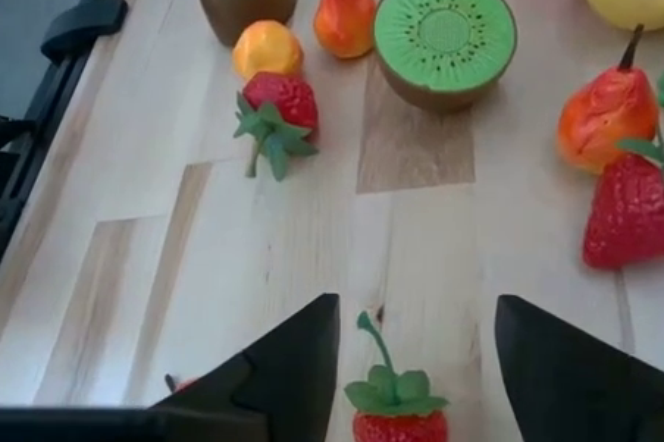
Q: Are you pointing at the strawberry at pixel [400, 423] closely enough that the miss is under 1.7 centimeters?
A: No
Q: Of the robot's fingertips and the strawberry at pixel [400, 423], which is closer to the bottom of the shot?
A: The strawberry at pixel [400, 423]
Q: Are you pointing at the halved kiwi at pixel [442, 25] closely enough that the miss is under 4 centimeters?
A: No
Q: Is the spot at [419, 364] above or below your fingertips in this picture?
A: Below
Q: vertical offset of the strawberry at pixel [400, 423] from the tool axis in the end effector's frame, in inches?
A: 1.6 inches down
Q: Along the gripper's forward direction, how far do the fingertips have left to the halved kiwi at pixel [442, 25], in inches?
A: Roughly 3.5 inches
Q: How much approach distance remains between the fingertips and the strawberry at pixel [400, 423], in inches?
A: Roughly 0.3 inches
